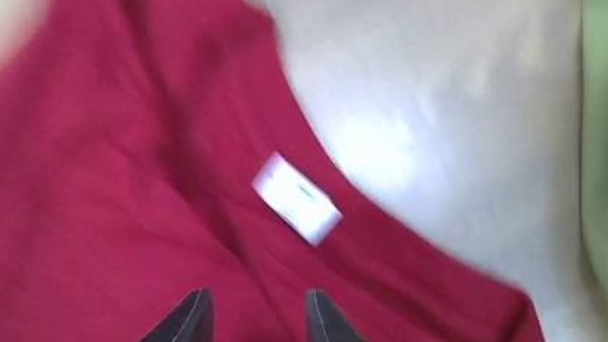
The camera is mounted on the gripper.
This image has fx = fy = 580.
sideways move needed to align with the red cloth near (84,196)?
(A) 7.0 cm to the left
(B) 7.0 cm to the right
A
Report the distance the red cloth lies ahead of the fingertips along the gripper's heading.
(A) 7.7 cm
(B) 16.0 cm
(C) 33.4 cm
A
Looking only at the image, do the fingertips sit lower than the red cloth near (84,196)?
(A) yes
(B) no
A
